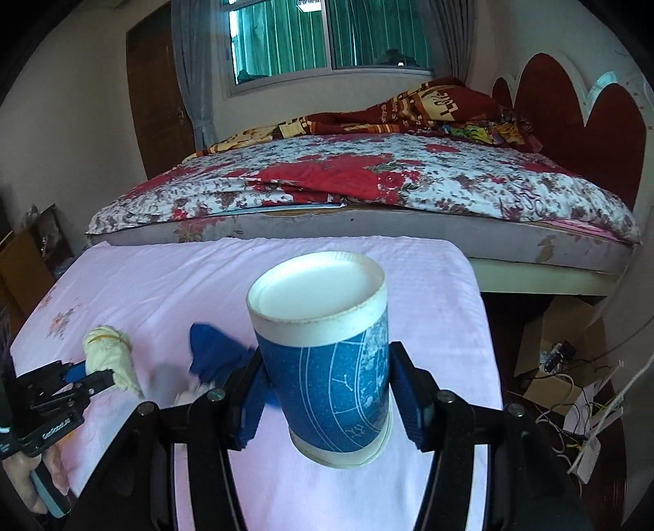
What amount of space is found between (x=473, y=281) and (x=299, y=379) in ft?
1.060

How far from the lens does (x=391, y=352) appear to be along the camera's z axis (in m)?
0.101

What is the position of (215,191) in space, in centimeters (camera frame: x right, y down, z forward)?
(-25.6, -20.4, 50.1)

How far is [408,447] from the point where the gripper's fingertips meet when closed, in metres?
0.125

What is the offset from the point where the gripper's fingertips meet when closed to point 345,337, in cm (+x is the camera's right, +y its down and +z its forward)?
(0.4, -2.0, -5.5)

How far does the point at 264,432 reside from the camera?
19.2cm

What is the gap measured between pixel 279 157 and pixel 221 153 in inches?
23.26

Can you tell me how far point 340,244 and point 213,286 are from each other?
0.217 metres

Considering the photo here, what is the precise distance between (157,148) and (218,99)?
32.06 inches

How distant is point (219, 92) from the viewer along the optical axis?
1485 mm

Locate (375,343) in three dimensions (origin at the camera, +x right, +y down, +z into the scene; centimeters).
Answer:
(1.6, 2.1, 8.2)

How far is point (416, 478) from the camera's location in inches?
5.68

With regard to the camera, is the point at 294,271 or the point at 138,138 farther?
the point at 138,138

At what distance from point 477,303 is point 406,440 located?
197 millimetres

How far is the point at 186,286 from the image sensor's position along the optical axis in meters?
0.376

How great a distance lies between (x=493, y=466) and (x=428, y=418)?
29 millimetres

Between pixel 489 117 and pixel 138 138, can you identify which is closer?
pixel 489 117

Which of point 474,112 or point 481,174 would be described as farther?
point 474,112

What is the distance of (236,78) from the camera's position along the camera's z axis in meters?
1.433

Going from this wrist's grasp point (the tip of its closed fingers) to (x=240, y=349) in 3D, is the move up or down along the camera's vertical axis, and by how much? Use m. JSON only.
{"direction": "down", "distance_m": 0.023}

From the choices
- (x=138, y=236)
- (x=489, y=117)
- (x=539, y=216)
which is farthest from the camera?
(x=489, y=117)

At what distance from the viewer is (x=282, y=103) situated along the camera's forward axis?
1.516 metres

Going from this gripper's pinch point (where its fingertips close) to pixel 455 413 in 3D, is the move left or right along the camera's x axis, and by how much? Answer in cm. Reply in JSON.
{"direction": "right", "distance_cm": 3.8}

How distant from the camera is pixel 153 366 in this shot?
0.830 ft

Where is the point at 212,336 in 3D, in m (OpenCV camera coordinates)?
(-0.113, 0.053, 0.221)

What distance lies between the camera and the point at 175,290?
0.372 m

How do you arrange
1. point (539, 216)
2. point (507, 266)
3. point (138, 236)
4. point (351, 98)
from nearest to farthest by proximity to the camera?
point (539, 216)
point (507, 266)
point (138, 236)
point (351, 98)
